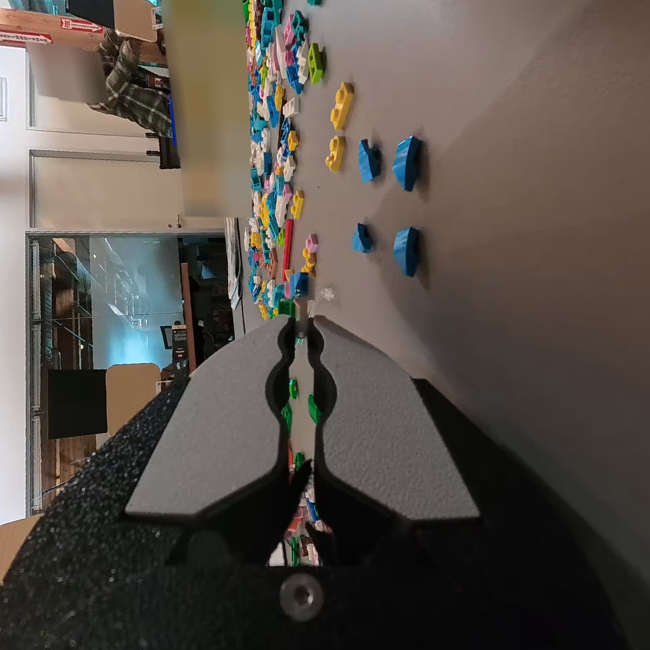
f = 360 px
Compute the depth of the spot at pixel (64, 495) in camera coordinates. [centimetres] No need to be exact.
Maybe 6 centimetres.
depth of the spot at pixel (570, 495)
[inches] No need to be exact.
Looks like 3 inches.
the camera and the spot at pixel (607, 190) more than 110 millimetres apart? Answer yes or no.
No
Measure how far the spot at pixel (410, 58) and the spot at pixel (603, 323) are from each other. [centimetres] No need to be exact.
They're about 10 centimetres apart.
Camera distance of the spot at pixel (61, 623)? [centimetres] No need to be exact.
It's roughly 4 centimetres from the lens.
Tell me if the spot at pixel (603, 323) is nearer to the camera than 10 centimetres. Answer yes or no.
Yes
